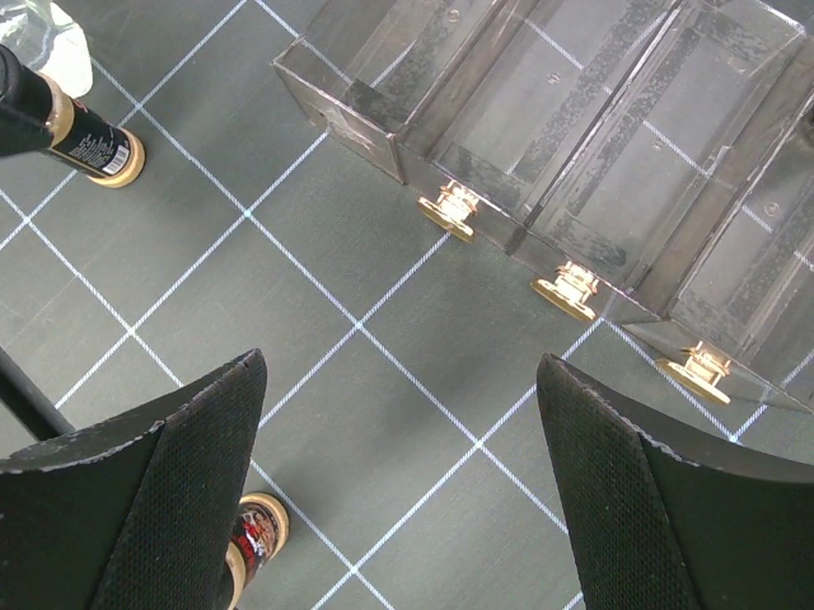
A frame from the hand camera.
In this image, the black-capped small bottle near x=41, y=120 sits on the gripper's left.
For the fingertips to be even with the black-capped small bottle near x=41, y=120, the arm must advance 5.8 inches.
